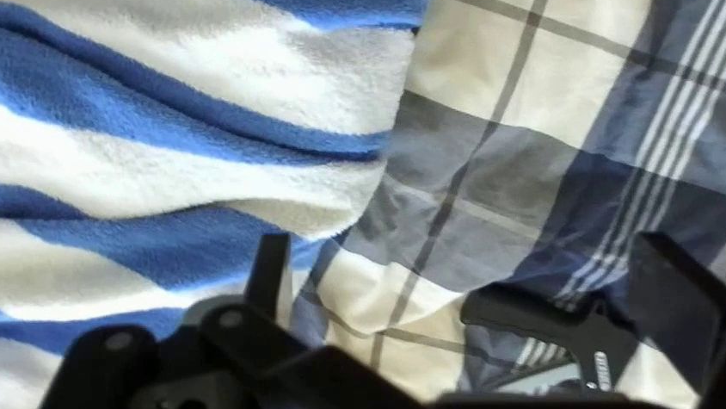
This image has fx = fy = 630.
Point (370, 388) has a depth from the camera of 4 inches.
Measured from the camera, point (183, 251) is 16 inches away.
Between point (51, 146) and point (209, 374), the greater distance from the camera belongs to point (51, 146).
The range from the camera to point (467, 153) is 19 inches.
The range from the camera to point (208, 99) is 15 inches.
